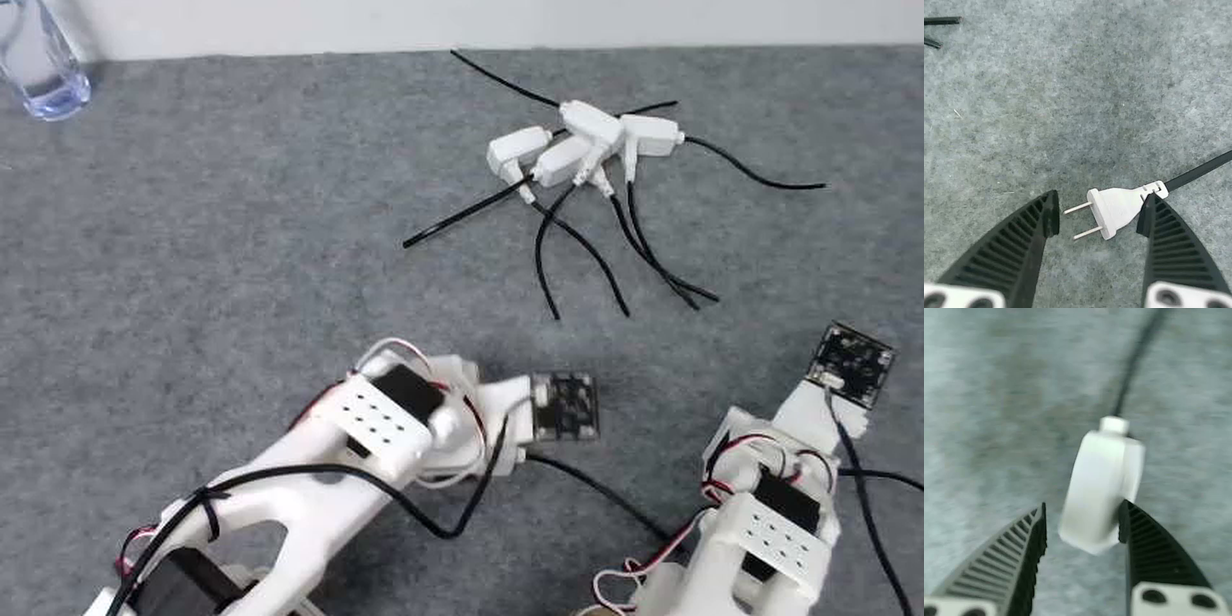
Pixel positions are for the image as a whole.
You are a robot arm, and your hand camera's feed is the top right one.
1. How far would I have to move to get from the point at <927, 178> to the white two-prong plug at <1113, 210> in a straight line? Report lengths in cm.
10.0 cm
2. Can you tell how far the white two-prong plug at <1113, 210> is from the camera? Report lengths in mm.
142 mm
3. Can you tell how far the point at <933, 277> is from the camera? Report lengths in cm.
14.9 cm
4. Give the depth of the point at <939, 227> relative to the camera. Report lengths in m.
0.153 m
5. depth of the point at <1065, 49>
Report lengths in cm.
17.1 cm
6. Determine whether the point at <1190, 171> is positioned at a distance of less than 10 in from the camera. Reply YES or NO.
YES
